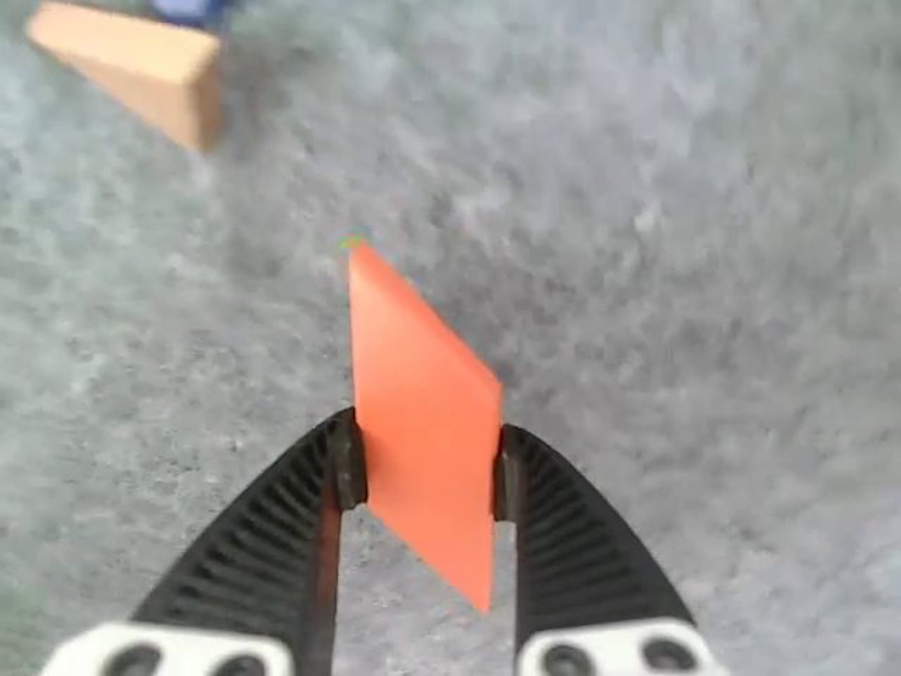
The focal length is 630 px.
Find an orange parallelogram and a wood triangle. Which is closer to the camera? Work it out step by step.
Orange parallelogram: at (420, 414), depth ≈ 11.8 cm
Wood triangle: at (134, 64), depth ≈ 9.4 cm
Depths: 9.4 < 11.8
Closer: wood triangle
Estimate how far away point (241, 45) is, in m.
0.113
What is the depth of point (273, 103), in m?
0.118
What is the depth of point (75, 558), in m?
0.163
